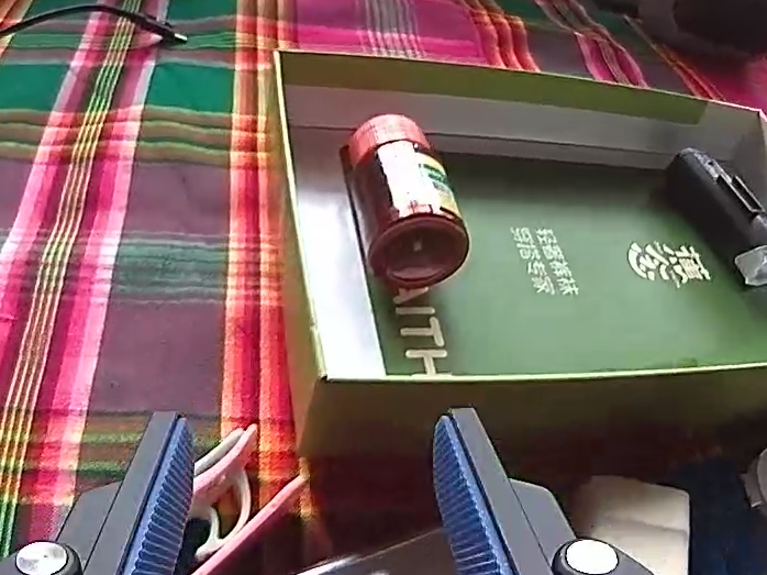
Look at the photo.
Input: Which direction, left or right in the image, do you nudge the red-capped bottle at [407, 200] to move it farther from the shallow box lid?
Output: Left.
Input: From the camera's spot, on which side of the shallow box lid should I tell someone to look for the red-capped bottle at [407, 200], right or left?
Output: Left.
Input: Plotting raw top-origin pixel (x, y) centers on a standard y-up chart, which point sits nearer the chart's bottom, the shallow box lid or the red-capped bottle at [407, 200]?
Output: The red-capped bottle.
